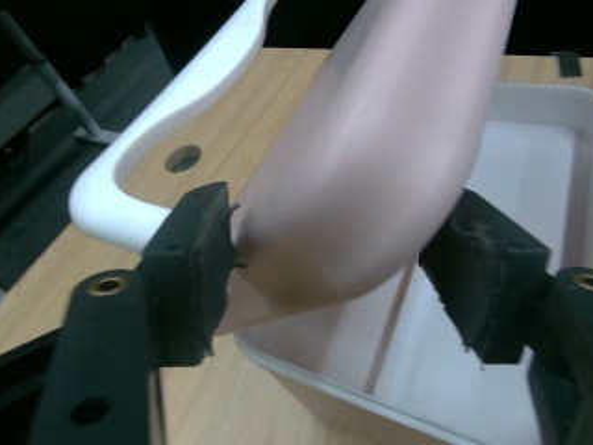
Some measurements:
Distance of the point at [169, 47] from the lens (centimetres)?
151.4 cm

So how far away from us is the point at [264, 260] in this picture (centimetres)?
9.5 cm

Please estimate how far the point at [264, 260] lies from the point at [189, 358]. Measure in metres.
0.027 m

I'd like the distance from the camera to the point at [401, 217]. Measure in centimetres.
7.8 cm

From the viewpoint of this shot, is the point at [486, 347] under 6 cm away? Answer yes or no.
no

